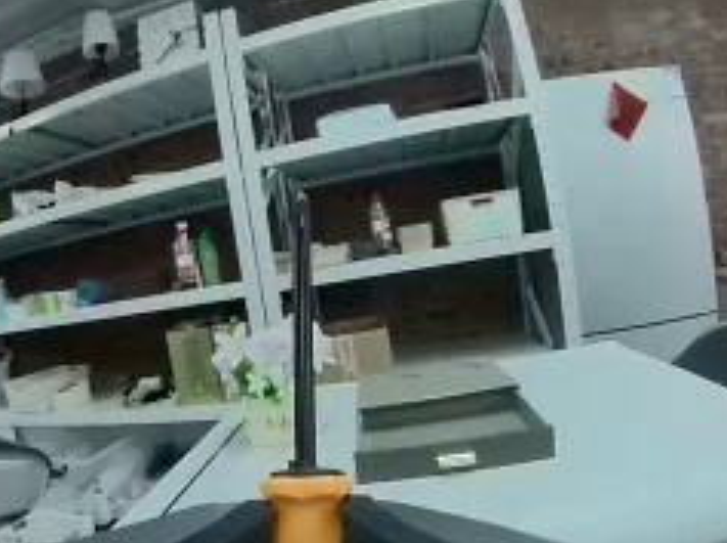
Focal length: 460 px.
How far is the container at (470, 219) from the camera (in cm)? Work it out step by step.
True size ≈ 24.4 cm
Edges: (442, 223), (518, 211)
Size in pixels = √((518 − 442)² + (223 − 211)²) = 77 px
Distance from the camera = focal length × true size ÷ size in pixels = 460 × 24.4 ÷ 77 = 145.8 cm
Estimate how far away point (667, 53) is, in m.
1.75
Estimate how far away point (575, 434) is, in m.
0.53
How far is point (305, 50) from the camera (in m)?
1.65
